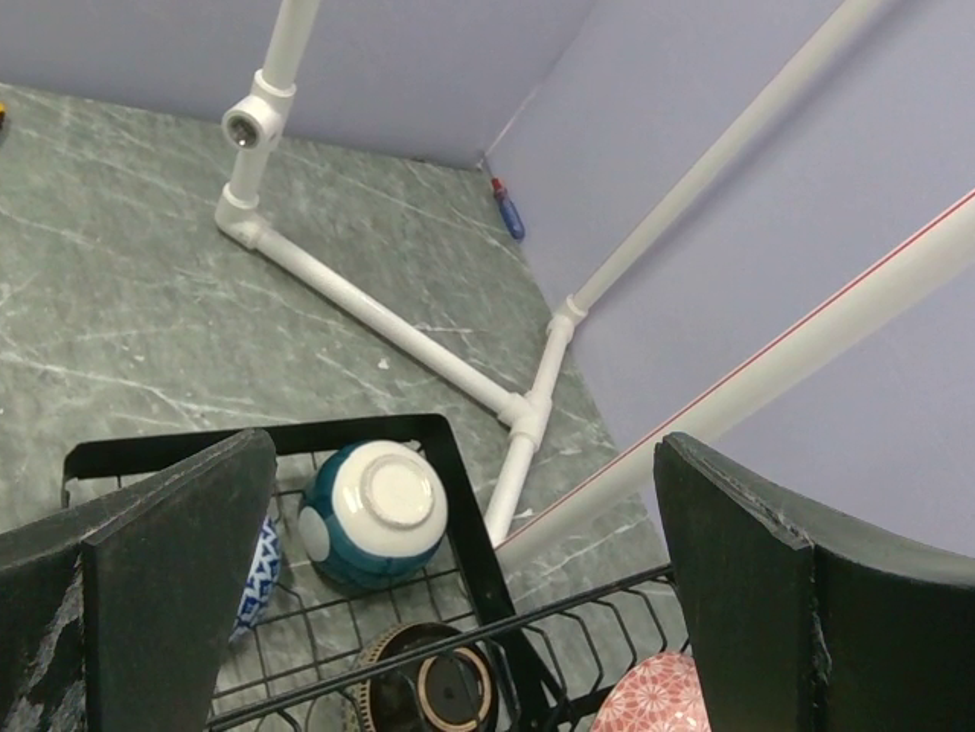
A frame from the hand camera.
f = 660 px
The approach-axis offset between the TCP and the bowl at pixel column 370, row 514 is 0.138m.
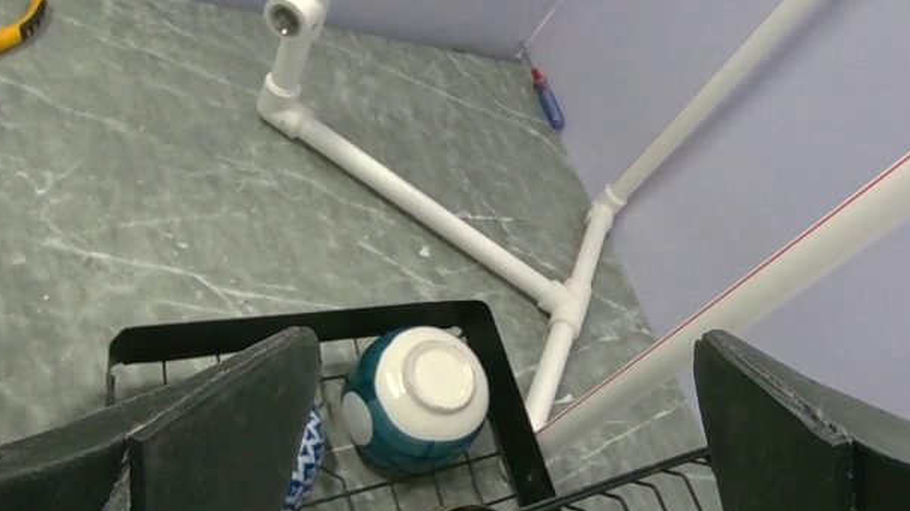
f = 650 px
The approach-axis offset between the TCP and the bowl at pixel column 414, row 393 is 0.148m.
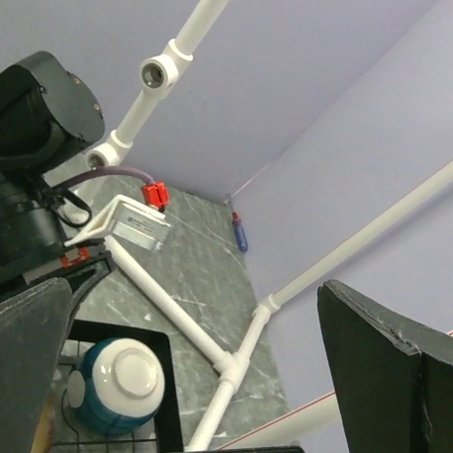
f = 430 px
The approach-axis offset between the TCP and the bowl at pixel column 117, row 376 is 0.106m.
